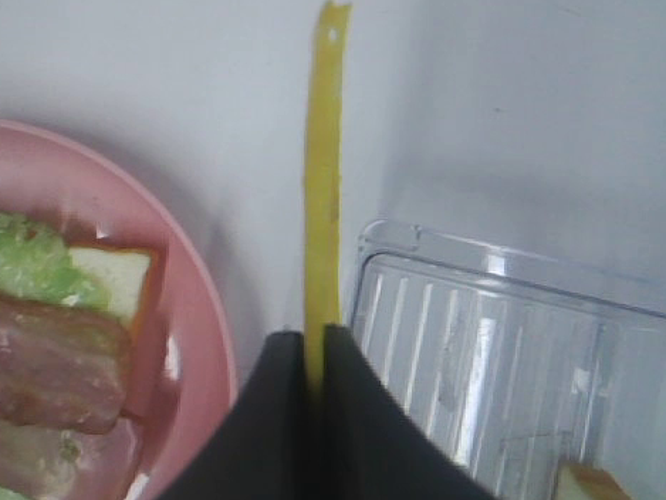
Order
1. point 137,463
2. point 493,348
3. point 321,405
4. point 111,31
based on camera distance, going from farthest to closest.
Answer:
1. point 493,348
2. point 111,31
3. point 137,463
4. point 321,405

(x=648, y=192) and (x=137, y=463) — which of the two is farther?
(x=648, y=192)

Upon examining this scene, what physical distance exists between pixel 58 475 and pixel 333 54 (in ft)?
0.655

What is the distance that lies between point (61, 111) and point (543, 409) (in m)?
0.243

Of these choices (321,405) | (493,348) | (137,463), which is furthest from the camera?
(493,348)

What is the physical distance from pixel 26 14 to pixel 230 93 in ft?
0.303

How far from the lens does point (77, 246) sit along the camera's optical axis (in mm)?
278

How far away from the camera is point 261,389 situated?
97 millimetres

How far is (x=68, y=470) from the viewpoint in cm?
26.4

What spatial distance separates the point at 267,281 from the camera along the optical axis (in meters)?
0.306

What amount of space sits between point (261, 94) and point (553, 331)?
16.4 centimetres

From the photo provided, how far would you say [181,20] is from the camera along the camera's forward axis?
299mm

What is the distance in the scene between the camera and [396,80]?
0.310m

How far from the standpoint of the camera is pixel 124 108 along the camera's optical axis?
0.976ft

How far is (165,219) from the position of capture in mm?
275

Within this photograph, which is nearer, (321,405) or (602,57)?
(321,405)

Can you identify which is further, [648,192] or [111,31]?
[648,192]

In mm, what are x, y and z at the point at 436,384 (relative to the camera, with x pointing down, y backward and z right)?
(58, -316, 44)

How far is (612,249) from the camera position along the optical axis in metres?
0.323

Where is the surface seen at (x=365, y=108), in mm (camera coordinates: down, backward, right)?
(-62, -309, 14)

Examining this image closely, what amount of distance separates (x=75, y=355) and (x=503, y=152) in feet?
0.646

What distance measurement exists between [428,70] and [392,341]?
12.0 cm

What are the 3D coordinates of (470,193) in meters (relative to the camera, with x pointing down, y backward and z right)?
(-0.025, -0.315, 0.061)
